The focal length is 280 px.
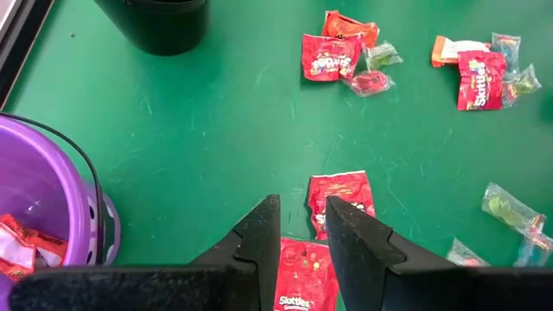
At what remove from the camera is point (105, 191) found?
0.299 m

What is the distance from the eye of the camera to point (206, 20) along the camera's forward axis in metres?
0.334

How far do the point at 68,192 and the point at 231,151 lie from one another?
17.4 centimetres

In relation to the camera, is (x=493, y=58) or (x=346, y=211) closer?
(x=346, y=211)

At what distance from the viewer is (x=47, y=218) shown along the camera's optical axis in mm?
274

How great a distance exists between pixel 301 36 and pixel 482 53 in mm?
246

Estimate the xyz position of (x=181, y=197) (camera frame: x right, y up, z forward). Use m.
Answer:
(-0.107, -0.043, 0.307)

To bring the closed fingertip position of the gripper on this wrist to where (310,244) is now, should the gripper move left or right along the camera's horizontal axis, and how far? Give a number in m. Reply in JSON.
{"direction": "right", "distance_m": 0.024}

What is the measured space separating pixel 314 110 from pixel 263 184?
11.3 cm

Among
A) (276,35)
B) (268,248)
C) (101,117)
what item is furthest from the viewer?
(276,35)

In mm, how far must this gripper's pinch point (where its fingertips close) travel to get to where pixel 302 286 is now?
215

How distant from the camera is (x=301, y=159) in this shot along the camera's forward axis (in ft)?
1.096

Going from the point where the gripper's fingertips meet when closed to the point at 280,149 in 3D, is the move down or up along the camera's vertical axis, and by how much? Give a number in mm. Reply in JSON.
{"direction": "up", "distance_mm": 29}

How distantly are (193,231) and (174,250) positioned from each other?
27mm

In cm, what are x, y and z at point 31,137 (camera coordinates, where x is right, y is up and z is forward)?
(-15.8, 1.3, 17.7)

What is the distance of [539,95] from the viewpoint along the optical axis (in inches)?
15.66

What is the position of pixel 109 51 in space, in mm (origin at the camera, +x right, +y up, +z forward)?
(-206, 130, 337)

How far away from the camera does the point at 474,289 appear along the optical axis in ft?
0.122

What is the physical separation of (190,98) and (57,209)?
0.178m

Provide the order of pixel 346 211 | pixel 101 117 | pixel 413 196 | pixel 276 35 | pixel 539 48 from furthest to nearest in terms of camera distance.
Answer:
pixel 539 48 → pixel 276 35 → pixel 413 196 → pixel 101 117 → pixel 346 211

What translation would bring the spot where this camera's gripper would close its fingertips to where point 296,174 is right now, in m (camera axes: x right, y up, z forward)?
(0.011, -0.001, 0.219)

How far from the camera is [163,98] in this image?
33.1cm

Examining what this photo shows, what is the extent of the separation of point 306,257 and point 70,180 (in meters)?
0.224

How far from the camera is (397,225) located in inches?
12.97

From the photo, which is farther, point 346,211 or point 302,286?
point 302,286

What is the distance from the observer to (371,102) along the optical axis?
1.191ft
